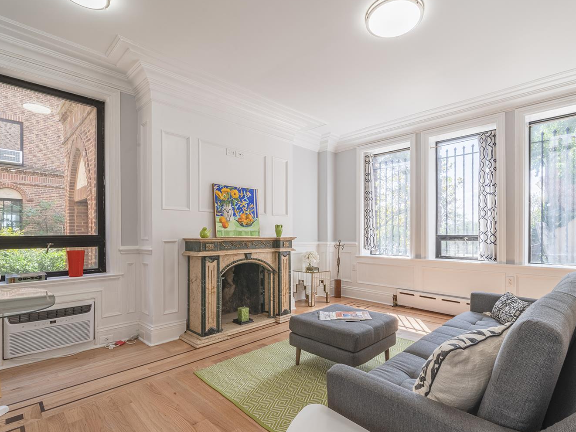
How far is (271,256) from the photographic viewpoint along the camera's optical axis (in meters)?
4.21

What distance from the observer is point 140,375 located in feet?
8.68

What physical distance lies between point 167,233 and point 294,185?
2410 millimetres

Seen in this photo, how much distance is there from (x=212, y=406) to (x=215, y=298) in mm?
1449

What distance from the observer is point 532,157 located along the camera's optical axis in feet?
12.6

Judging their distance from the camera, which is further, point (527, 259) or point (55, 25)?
point (527, 259)

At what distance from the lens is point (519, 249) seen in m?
3.73

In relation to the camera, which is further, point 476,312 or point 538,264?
point 538,264

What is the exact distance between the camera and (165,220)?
3.57 meters

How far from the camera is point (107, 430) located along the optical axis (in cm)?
193

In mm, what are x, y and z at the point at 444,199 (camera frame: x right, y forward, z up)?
(2409, 4622, 229)

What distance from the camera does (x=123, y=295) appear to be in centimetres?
352

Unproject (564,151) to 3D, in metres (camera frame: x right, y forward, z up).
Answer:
(3.36, 3.63, 0.78)

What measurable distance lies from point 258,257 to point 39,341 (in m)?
2.30

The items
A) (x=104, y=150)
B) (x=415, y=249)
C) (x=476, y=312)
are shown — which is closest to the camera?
(x=476, y=312)

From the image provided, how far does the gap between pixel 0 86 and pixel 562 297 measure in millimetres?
4558

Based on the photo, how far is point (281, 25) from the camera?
9.03 ft

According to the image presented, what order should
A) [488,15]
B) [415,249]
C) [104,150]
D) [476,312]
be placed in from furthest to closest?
[415,249] → [104,150] → [476,312] → [488,15]

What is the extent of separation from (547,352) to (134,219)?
378cm

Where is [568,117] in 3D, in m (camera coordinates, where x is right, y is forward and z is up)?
(3.41, 3.65, 1.18)

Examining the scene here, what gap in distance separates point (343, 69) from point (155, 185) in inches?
93.9

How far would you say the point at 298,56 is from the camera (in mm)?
3192
